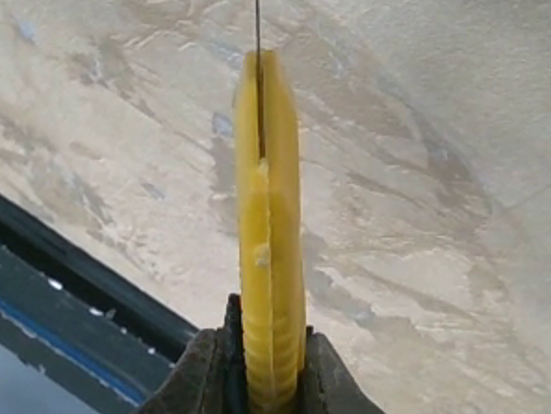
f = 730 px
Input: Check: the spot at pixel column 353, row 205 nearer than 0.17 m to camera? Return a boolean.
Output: false
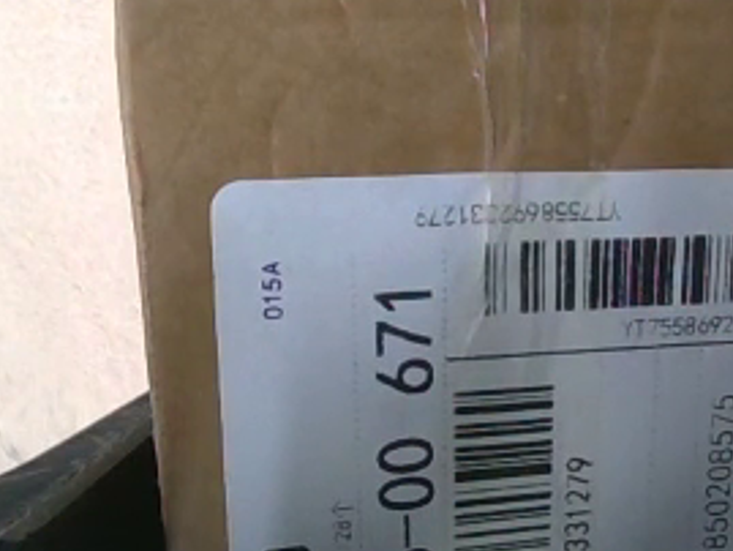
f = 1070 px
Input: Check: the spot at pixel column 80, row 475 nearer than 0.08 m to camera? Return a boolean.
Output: false
